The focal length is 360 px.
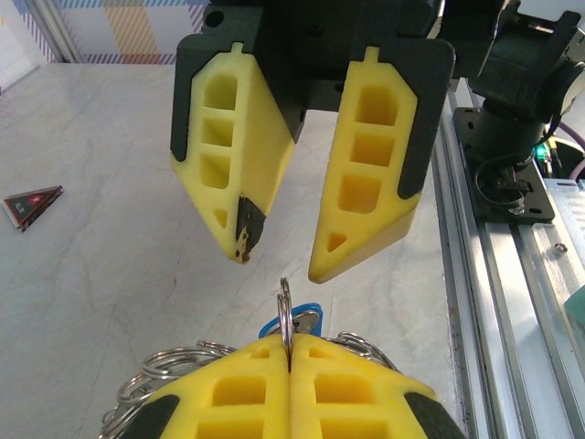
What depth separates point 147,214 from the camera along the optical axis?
0.388 metres

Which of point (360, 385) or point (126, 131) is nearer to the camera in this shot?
point (360, 385)

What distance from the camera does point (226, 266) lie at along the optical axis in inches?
13.14

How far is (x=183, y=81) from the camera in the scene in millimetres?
110

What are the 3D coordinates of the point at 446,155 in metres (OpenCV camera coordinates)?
(0.187, -0.076, 0.420)

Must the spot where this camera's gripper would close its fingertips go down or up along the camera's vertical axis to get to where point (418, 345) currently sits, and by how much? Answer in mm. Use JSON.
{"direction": "down", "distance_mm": 59}

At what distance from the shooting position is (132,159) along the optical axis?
461 mm

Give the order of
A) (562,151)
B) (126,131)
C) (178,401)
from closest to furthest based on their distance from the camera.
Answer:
(178,401)
(562,151)
(126,131)

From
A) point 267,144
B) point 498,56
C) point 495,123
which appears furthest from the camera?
point 495,123

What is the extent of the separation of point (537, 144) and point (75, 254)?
18.79 inches

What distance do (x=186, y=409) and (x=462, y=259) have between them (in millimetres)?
319

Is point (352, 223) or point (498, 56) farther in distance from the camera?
point (498, 56)

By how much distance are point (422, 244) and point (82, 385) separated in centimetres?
30.6

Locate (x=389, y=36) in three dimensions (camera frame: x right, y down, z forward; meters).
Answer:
(0.026, -0.047, 0.091)

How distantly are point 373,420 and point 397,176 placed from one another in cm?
5.8

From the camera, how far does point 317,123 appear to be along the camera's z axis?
1.600ft

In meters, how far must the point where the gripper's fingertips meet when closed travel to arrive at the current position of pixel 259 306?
0.214

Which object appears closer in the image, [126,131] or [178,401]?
[178,401]

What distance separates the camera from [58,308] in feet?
1.032

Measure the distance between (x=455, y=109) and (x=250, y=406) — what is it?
0.501 meters

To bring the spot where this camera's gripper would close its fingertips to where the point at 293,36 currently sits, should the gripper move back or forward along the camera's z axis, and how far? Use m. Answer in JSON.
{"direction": "forward", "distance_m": 0.028}

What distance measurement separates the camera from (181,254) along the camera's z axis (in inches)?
13.67

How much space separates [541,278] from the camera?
301 millimetres

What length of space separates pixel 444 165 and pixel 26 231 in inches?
18.47

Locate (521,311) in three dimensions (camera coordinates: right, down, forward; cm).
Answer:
(18.6, 7.2, 28.2)

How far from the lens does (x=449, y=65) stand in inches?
3.45

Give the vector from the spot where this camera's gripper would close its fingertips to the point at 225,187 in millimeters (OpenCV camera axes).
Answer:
(-21, -46, 24)
